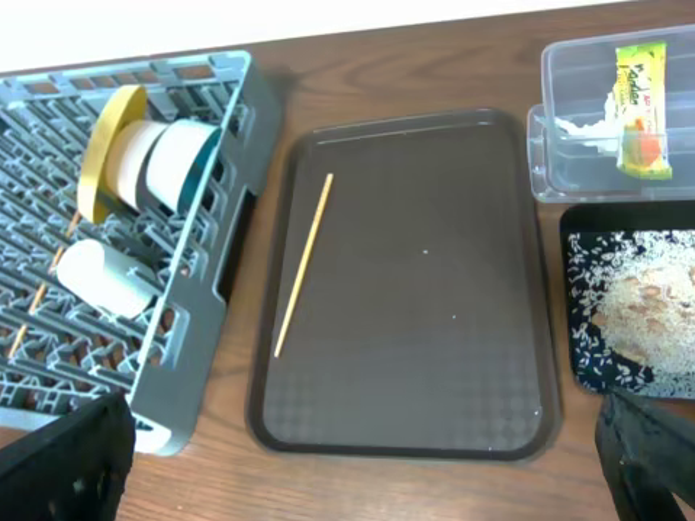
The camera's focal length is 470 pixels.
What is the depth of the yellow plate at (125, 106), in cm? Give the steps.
Actual size ≈ 16.2 cm
Edge pixels: (87, 217), (129, 86)
Apparent size = √((129 − 87)² + (217 − 86)²) = 138 px
Depth = focal length × actual size / apparent size = 470 × 16.2 / 138 = 55.2 cm
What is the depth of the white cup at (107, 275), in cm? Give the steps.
Actual size ≈ 6.5 cm
Edge pixels: (92, 305), (120, 253)
Apparent size = √((120 − 92)² + (305 − 253)²) = 59 px
Depth = focal length × actual size / apparent size = 470 × 6.5 / 59 = 51.8 cm
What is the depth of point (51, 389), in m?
0.539
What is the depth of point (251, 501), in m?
0.451
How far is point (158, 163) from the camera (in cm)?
52.6
